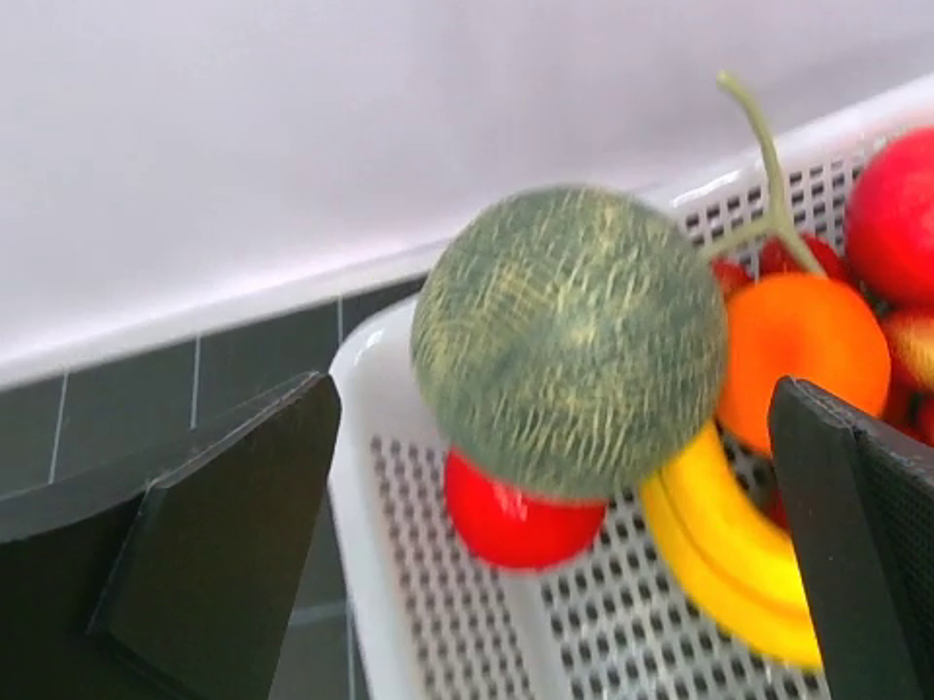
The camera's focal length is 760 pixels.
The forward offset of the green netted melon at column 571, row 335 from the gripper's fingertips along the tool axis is 0.064 metres.
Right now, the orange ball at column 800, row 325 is 0.178 metres from the gripper tips.
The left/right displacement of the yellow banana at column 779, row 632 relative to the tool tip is 0.089 metres right.
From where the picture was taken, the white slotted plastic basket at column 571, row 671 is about 0.370 metres away.
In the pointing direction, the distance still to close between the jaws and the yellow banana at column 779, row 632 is 0.013 metres.
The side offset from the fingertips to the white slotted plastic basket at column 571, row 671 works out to 0.006 metres right.
